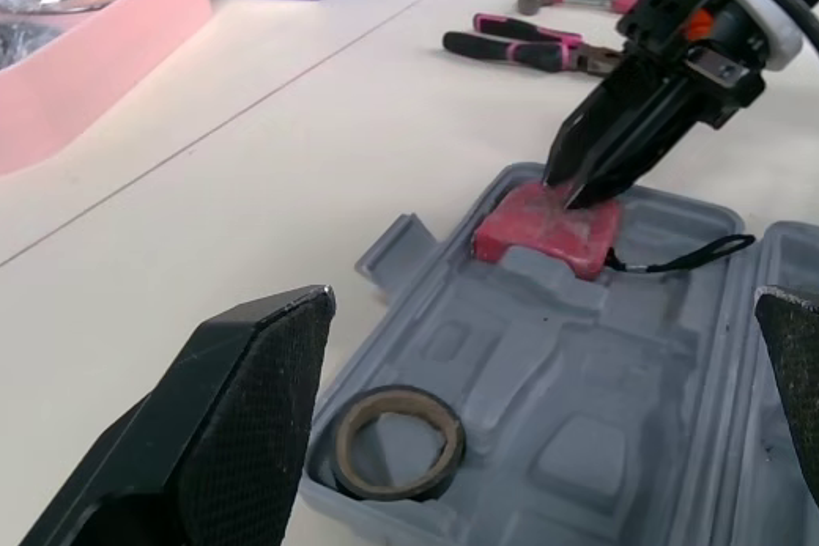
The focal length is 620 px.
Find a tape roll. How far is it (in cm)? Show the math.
Pixel: (389, 400)
Edges: (334, 443), (465, 443)
Apparent size = 465 - 334 = 131 px
Physical size ≈ 4.3 cm
Distance from the camera = focal length × physical size / apparent size = 620 × 4.3 / 131 = 20.4 cm
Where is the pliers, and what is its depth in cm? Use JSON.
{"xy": [552, 51], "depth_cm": 45.5}
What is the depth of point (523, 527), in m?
0.189
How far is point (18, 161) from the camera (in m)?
0.361
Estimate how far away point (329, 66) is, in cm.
46.9
